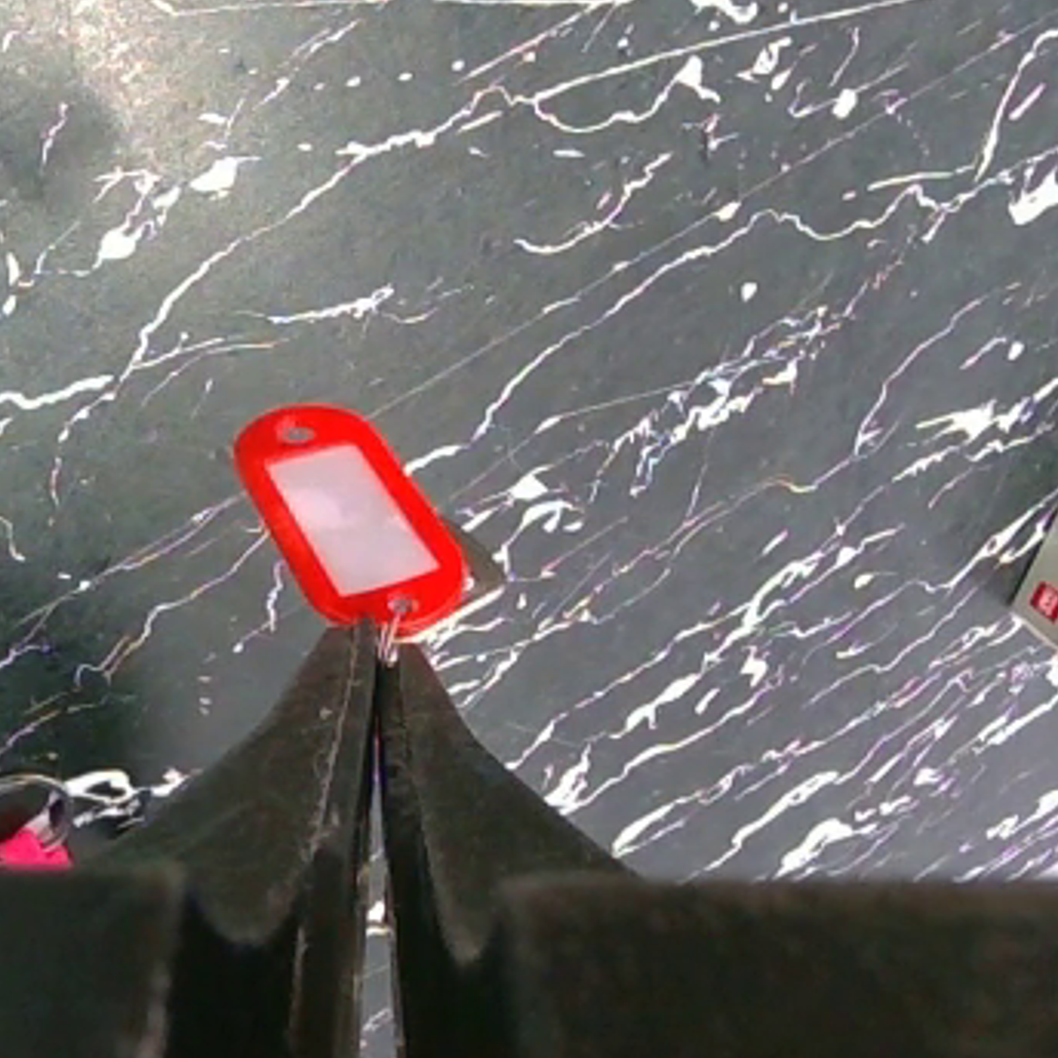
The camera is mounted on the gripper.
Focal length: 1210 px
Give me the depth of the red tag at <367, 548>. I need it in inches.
6.0 inches.
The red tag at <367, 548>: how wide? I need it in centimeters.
2.0 centimeters.
